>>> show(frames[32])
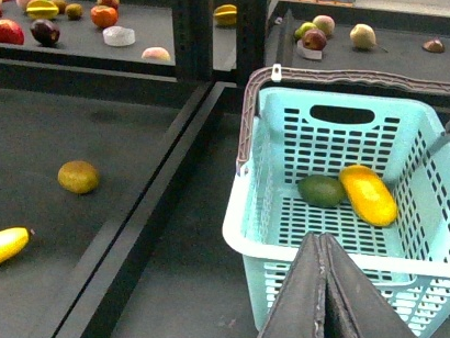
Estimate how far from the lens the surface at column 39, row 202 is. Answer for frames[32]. 782mm
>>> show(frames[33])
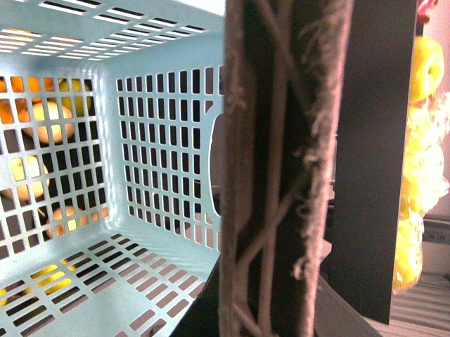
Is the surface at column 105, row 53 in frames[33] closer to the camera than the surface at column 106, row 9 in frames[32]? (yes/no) Yes
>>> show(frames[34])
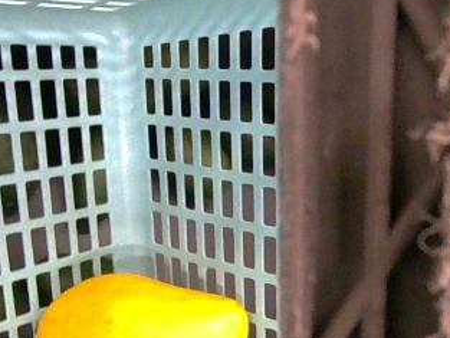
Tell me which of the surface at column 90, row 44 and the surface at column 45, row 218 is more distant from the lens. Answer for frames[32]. The surface at column 90, row 44
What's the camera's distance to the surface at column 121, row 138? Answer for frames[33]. 340mm
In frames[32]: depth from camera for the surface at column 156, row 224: 686mm
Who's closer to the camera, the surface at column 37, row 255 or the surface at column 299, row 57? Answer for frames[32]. The surface at column 37, row 255
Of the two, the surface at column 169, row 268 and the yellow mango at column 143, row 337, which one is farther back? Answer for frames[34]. The surface at column 169, row 268
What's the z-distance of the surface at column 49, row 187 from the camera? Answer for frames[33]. 298mm
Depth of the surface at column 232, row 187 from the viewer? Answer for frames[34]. 308mm
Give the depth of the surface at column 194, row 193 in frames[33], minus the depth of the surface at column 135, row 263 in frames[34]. -56mm
